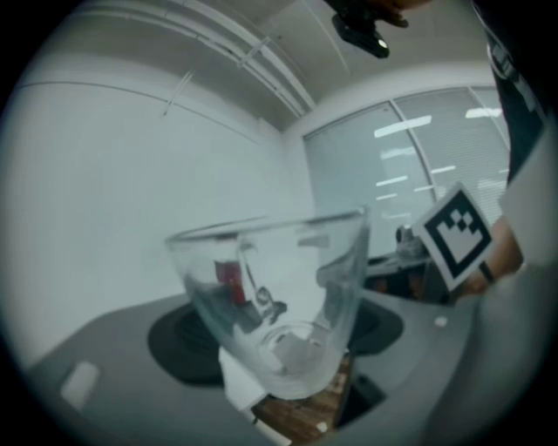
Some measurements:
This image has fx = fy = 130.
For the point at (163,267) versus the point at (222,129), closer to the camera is the point at (163,267).
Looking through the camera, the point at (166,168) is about 57.2cm away.
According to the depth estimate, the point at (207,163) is 78.4cm from the camera.
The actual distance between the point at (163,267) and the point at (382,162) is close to 169.1cm.
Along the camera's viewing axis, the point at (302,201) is 138.7cm out.
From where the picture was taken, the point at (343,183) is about 113.6cm away.
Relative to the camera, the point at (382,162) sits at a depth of 90.9cm.
